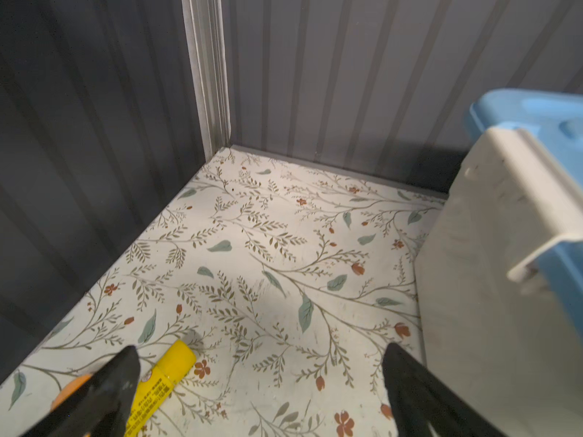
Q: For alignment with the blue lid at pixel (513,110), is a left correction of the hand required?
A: No
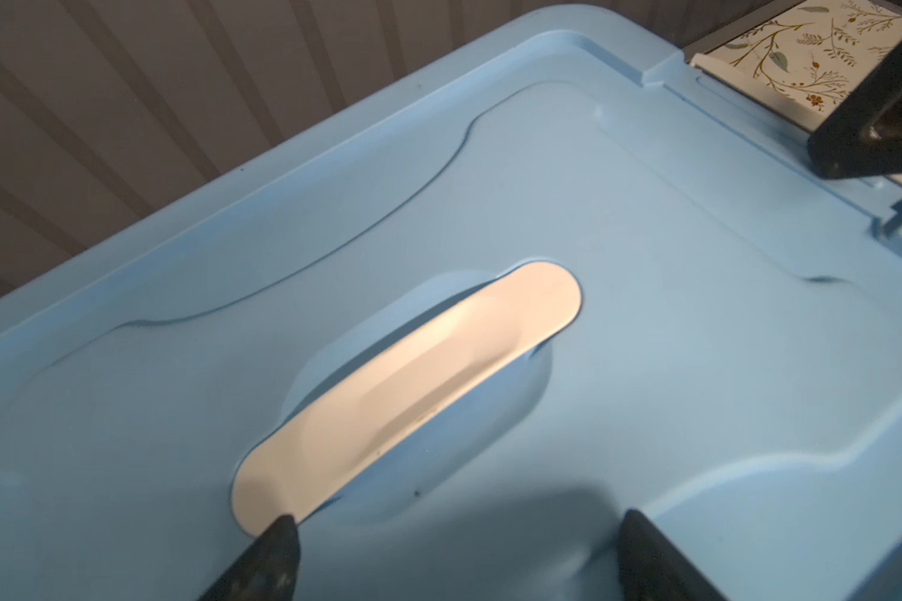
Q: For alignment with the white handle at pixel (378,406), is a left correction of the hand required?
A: Yes
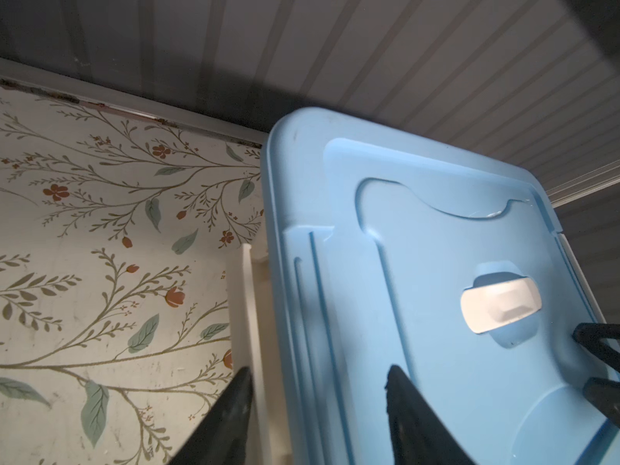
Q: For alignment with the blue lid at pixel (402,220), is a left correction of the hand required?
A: No
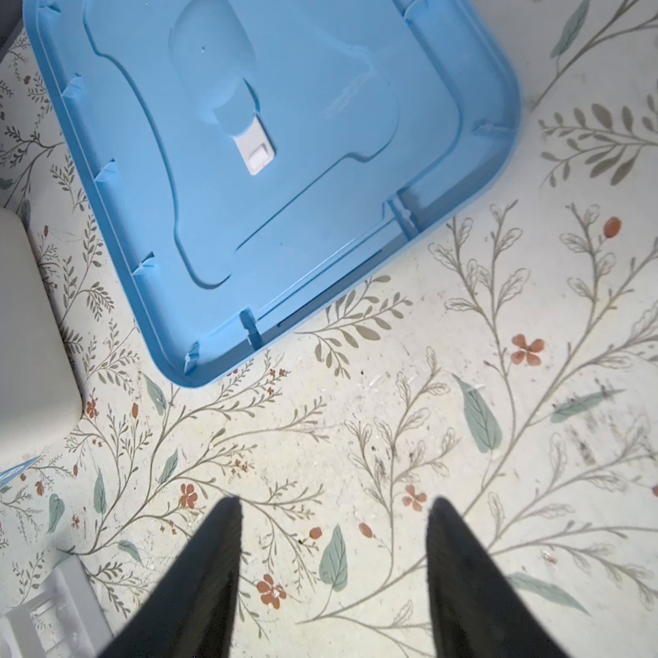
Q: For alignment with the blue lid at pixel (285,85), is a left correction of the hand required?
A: Yes
